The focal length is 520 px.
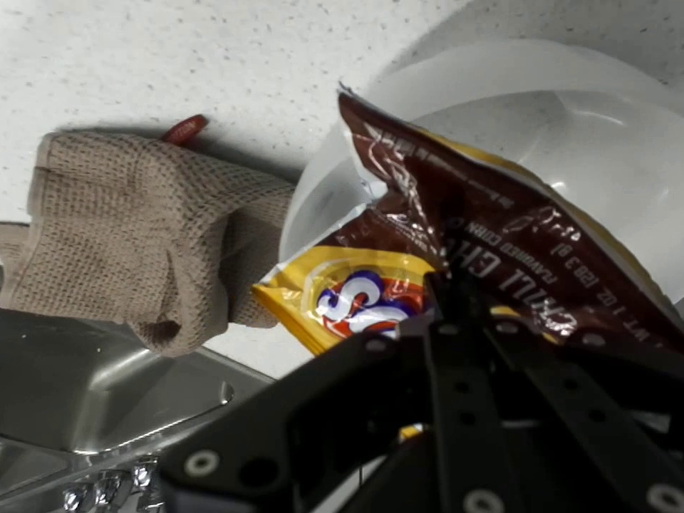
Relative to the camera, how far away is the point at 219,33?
0.251 m

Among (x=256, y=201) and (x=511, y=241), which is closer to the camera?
(x=511, y=241)

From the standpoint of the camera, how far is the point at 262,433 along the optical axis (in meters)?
0.094

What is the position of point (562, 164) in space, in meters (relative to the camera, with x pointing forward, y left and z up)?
(0.296, -0.126, 0.052)

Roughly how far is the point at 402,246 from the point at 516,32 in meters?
0.145

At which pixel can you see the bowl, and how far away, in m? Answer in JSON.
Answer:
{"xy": [634, 164], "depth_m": 0.268}

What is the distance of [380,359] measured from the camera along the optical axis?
0.382ft

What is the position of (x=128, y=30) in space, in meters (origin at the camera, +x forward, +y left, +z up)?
(0.251, 0.101, 0.108)

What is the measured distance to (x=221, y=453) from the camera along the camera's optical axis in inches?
3.54

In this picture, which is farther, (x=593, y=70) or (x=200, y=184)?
(x=200, y=184)

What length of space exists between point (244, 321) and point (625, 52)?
0.281 m

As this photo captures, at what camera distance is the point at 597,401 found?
3.69 inches

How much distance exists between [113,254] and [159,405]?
0.410m

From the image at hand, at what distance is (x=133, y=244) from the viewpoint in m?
0.302

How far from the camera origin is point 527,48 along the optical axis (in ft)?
0.690

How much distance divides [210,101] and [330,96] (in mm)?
64

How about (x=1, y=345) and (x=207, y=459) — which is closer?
(x=207, y=459)

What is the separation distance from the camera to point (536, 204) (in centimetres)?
14.5
